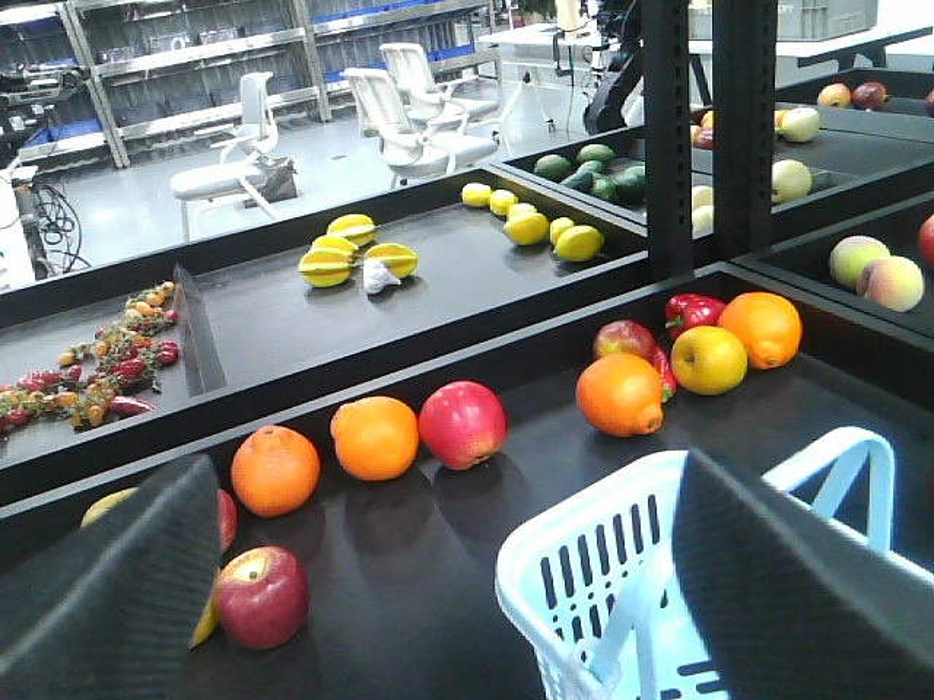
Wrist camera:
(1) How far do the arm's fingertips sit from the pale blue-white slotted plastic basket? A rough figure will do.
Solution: 445 mm
